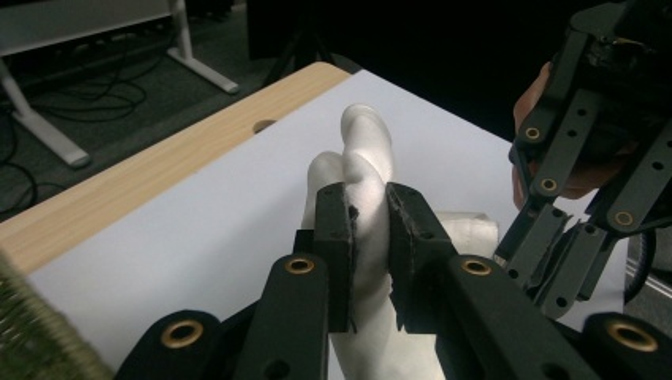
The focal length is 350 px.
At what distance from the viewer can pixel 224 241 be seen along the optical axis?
37.2cm

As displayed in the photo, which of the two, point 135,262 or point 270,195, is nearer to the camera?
point 135,262

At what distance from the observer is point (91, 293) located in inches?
12.34

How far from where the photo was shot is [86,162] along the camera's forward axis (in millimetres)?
1269

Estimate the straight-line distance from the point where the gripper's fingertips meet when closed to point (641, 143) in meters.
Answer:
0.120

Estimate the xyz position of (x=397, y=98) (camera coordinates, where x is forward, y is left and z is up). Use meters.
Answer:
(0.619, -0.110, 0.165)

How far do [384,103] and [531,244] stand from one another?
0.509 m

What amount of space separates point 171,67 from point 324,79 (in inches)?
57.14

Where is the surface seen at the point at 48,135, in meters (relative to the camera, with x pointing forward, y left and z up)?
(1.297, 1.094, 0.209)

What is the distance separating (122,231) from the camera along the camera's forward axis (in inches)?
14.21

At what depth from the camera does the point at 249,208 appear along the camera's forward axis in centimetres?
40.8

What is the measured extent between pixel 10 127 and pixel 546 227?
183.5cm

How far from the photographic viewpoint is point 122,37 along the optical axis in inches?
74.34

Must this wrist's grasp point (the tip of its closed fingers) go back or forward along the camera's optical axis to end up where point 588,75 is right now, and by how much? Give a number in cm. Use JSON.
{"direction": "forward", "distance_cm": 2.7}

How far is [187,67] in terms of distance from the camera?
1.795 metres

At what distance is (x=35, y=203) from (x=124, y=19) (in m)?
0.984

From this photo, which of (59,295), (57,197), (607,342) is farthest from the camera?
(57,197)

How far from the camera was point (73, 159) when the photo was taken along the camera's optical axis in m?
1.239

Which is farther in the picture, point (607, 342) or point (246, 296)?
point (246, 296)

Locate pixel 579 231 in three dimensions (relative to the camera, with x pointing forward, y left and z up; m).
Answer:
(0.122, -0.087, -0.015)

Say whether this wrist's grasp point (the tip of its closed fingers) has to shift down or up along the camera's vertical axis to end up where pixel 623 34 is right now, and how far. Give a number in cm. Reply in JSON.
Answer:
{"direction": "up", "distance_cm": 7.1}

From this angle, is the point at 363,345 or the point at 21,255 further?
the point at 21,255

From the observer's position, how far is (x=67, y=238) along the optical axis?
0.372 metres

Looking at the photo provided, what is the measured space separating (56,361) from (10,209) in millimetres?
1191

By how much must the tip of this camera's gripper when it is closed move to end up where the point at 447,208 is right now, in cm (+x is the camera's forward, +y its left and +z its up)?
(34.5, -13.9, -1.6)

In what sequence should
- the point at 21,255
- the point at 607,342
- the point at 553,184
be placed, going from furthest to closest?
the point at 21,255, the point at 553,184, the point at 607,342

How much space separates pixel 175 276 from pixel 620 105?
1.179 ft
